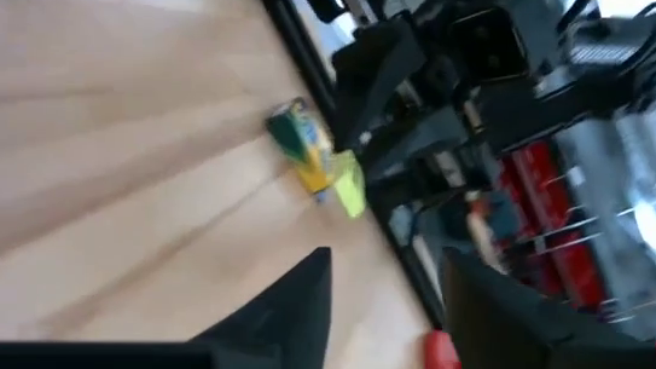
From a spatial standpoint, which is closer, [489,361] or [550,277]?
[489,361]

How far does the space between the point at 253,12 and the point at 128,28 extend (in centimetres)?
24.8

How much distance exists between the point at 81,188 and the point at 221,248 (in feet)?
0.355

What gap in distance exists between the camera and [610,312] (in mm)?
4197

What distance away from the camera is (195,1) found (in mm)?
415

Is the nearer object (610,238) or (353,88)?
(353,88)

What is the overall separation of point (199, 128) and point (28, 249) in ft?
0.559

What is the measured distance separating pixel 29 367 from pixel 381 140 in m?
0.214

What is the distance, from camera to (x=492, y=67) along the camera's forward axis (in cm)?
23.5

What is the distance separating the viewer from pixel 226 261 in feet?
1.009

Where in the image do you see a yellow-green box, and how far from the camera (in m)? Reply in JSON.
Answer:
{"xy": [301, 143], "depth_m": 0.446}

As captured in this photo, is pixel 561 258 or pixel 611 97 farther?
pixel 561 258

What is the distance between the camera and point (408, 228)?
64.9 cm

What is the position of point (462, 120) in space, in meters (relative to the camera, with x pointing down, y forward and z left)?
(-0.042, 0.255, -0.089)

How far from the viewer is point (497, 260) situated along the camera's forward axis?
2.584 meters

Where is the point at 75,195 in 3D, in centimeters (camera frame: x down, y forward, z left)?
(0.6, 22.6, 14.2)

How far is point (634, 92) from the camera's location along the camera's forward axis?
437 millimetres

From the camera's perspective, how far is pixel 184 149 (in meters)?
0.316
